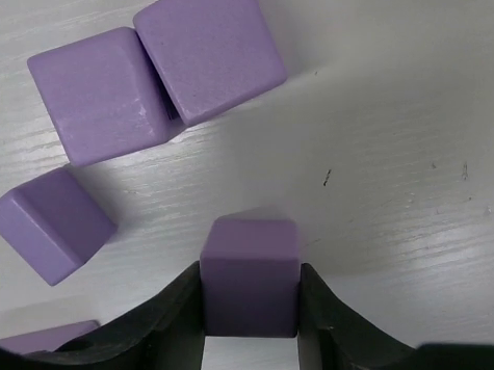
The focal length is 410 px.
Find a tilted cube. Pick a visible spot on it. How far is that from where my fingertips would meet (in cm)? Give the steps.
Where the fingertips would meet: pixel (252, 273), depth ~ 14.9 cm
Tilted cube: pixel (49, 223), depth ~ 12.0 cm
Ahead = object depth - fingertip depth = 12.0 - 14.9 = -2.9 cm
Right of the fingertips ~ -5.9 cm
Down from the fingertips ~ -1.8 cm
Total distance = sqrt(ahead**2 + right**2 + down**2) = sqrt((-2.9)**2 + (-5.9)**2 + (-1.8)**2) = 6.8 cm
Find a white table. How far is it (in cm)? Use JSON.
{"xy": [425, 182], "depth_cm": 14.0}
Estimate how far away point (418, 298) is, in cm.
15.6
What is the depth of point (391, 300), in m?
0.16
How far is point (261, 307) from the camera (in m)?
0.12
